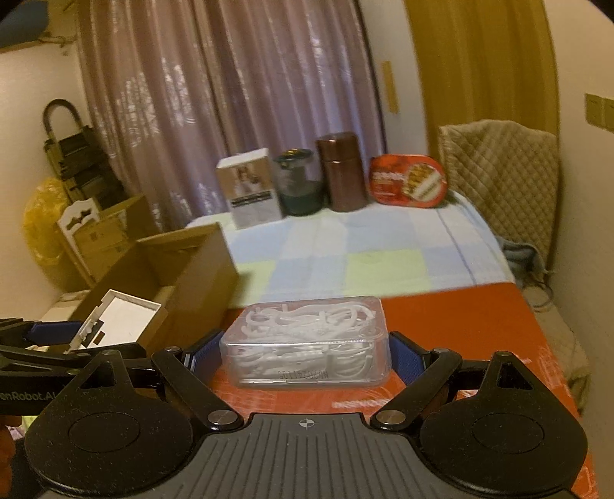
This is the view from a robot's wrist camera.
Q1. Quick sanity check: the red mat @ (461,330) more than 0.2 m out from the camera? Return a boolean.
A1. True

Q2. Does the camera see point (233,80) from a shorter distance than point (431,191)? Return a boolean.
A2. False

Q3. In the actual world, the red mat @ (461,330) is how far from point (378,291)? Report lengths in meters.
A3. 0.155 m.

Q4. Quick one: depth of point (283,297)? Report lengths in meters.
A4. 0.503 m.

